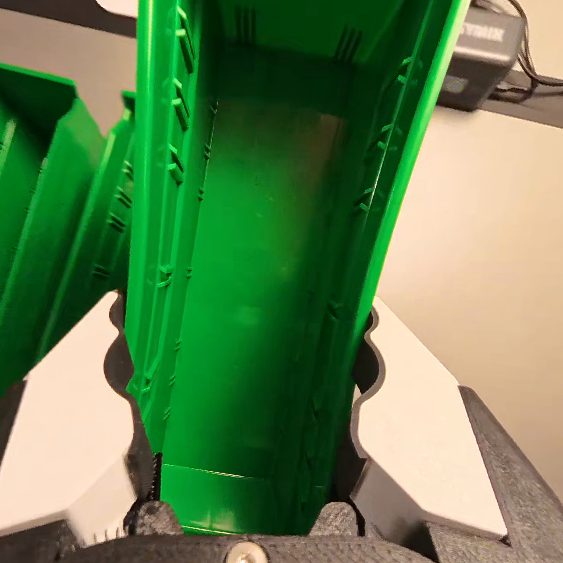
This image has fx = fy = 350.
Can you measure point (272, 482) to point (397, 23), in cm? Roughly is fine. About 25 cm apart.
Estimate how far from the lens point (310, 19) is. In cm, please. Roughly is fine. Roughly 19 cm.
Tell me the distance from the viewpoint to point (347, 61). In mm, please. Its depth is about 210 mm.
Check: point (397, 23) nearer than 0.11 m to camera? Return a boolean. False
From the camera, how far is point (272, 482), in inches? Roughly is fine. Depth: 9 in.
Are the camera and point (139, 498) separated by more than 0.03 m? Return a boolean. True
